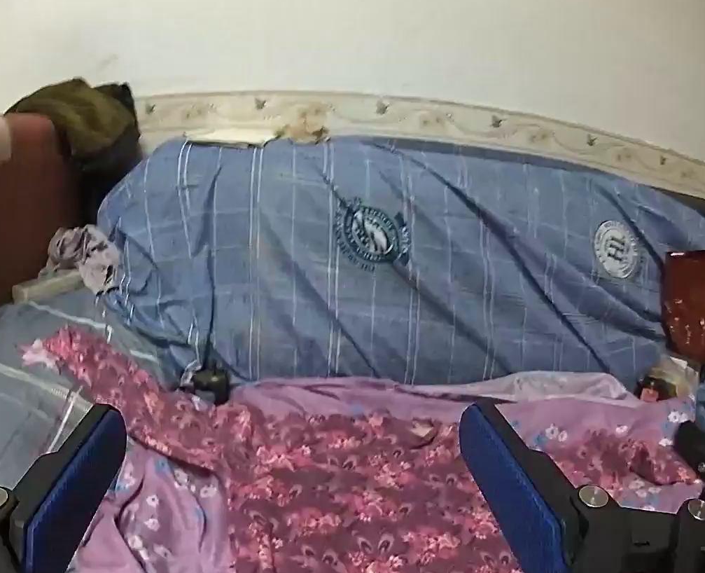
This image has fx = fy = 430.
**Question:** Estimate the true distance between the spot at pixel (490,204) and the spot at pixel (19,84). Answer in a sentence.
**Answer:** The spot at pixel (490,204) and the spot at pixel (19,84) are 141.0 cm apart.

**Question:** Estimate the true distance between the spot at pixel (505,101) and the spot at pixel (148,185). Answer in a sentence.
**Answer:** The spot at pixel (505,101) and the spot at pixel (148,185) are 96.8 cm apart.

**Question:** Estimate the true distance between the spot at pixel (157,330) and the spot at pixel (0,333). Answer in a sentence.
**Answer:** The spot at pixel (157,330) and the spot at pixel (0,333) are 32.9 cm apart.

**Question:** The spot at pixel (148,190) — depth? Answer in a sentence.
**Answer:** The distance from the camera to the spot at pixel (148,190) is 85.2 cm.

